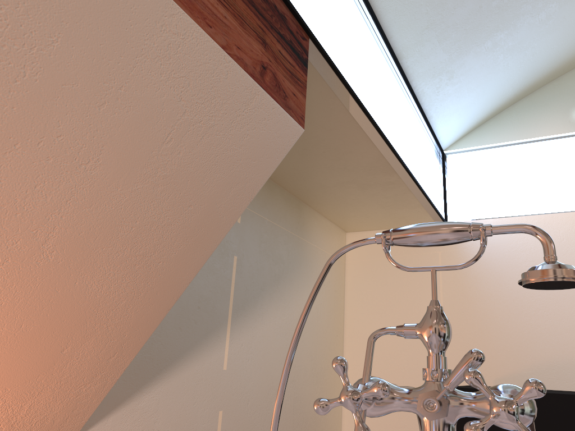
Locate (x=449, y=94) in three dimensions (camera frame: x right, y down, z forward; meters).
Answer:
(1.09, -0.95, 3.34)

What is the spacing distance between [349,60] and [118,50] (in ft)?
4.56

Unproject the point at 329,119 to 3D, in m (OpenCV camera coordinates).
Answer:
(0.19, -0.53, 2.26)

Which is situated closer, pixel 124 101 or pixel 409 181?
pixel 124 101

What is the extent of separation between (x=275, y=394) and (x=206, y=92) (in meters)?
2.07

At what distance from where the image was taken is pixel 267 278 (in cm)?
288

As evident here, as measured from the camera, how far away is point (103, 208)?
1209 millimetres

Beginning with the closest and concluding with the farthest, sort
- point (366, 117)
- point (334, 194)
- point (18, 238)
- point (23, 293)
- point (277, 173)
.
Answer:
point (18, 238)
point (23, 293)
point (366, 117)
point (277, 173)
point (334, 194)

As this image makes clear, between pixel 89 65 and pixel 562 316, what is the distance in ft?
10.6

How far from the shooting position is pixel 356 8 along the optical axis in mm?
2405

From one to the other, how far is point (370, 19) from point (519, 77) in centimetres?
160

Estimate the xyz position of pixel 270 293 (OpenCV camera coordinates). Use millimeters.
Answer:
(-100, 340, 2898)

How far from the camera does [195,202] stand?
142 cm

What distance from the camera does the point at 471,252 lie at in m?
3.60

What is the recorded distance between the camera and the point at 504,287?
3425 millimetres

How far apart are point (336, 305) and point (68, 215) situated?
2835mm

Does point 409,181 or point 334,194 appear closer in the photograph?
point 409,181

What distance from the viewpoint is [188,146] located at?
4.24ft

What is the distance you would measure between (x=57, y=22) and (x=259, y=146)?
67 centimetres

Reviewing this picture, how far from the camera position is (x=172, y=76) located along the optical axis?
1.15 metres

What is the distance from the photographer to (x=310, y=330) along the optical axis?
3.34m

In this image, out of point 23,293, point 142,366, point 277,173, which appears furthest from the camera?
point 277,173

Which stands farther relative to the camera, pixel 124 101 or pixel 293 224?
pixel 293 224
